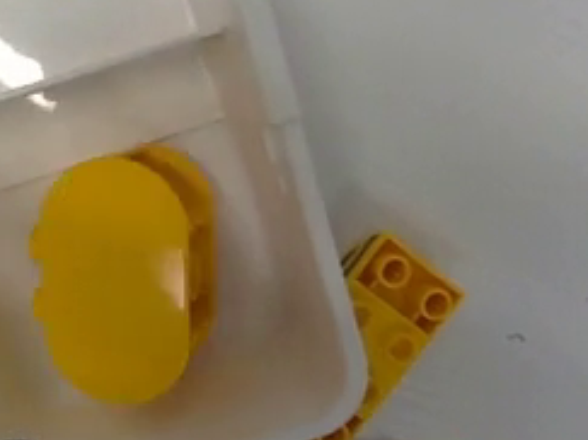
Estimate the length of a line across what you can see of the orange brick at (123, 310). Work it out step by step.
Actual size ≈ 6.4 cm
Edges: (117, 157), (127, 405)
Apparent size = √((127 − 117)² + (405 − 157)²) = 248 px
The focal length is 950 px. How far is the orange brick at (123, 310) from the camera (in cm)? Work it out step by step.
Depth = focal length × actual size ÷ apparent size = 950 × 6.4 ÷ 248 = 24.5 cm
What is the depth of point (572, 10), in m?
0.28
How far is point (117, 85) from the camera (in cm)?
25.7
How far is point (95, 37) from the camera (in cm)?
25.4
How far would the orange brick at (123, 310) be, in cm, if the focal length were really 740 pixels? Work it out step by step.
Depth = focal length × actual size ÷ apparent size = 740 × 6.4 ÷ 248 = 19.1 cm
